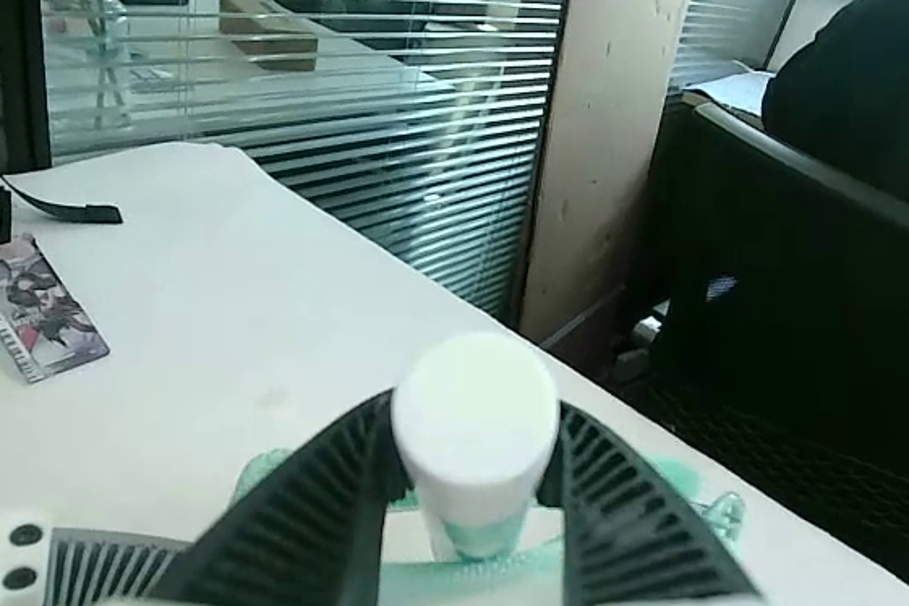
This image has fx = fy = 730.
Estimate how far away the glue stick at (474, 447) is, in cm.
12.0
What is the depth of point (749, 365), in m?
0.707
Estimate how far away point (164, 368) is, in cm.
47.8
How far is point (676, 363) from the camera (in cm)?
79.9
